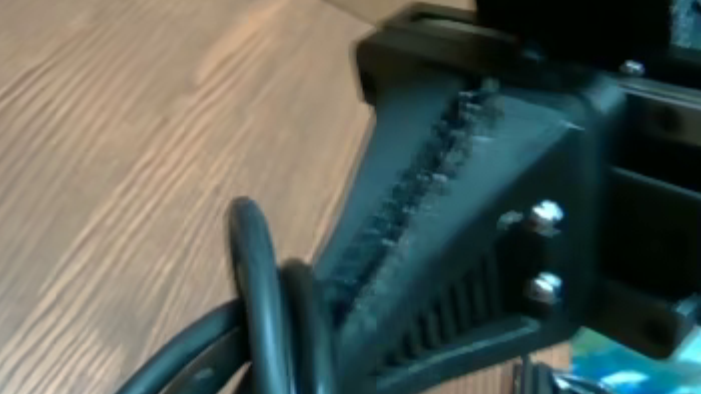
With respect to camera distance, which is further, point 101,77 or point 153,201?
point 101,77

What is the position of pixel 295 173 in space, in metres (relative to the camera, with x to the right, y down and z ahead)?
(-0.052, -0.021, 0.606)

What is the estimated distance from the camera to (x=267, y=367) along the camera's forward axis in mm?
81

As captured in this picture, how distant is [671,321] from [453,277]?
54 millimetres

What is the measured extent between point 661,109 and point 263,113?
533 mm

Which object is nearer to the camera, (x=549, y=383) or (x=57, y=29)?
(x=549, y=383)

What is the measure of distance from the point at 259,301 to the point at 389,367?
0.176ft

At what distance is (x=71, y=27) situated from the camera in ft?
2.007

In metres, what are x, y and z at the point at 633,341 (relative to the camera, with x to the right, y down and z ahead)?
(0.067, 0.034, 0.156)

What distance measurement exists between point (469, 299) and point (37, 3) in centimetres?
61.0

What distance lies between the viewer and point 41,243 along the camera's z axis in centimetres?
45.5

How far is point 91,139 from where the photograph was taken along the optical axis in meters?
0.536

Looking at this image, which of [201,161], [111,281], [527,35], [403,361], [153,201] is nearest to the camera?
[403,361]

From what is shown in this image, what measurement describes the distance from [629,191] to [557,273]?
24mm

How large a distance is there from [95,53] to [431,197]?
1.814ft

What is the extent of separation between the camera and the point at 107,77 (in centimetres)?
58.8

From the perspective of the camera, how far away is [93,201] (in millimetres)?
496

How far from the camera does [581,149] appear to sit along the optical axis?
5.14 inches

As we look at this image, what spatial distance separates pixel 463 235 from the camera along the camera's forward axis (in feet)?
0.418

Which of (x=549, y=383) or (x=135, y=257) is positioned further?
(x=549, y=383)

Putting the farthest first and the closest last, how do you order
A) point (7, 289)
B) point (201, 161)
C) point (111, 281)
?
point (201, 161), point (111, 281), point (7, 289)

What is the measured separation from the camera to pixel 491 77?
143 millimetres

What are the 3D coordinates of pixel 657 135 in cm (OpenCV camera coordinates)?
(6.3, -1.2, 13.9)
